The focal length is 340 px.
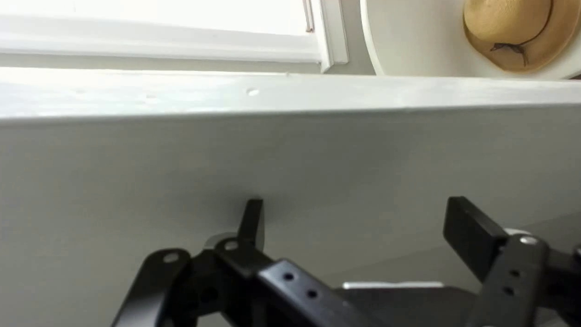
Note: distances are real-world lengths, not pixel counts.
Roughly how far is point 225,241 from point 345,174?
0.074 m

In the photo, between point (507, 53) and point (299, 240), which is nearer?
point (299, 240)

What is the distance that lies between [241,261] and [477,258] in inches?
3.67

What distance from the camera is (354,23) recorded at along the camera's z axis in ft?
3.101

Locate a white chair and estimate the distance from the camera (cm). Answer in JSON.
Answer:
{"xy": [420, 39], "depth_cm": 88.2}

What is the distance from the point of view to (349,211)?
18.4 centimetres

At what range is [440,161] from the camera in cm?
18.4

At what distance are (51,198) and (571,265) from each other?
18.1 cm

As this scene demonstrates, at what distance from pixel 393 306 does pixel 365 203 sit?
0.100 metres

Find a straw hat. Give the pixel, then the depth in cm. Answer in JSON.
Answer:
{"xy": [508, 21], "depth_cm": 76.6}

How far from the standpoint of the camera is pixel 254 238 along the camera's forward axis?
124 mm

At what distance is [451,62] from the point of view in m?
0.913

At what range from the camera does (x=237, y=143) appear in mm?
137

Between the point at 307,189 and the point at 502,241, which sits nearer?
the point at 502,241

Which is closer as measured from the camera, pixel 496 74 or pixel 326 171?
pixel 326 171

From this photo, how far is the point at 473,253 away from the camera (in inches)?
5.34

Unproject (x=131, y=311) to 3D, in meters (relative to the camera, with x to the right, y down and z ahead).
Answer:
(-0.040, 0.037, 0.084)

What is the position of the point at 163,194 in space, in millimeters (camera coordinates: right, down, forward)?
(-52, 13, 140)

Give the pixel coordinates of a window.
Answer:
(155, 13)

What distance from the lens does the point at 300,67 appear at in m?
0.943
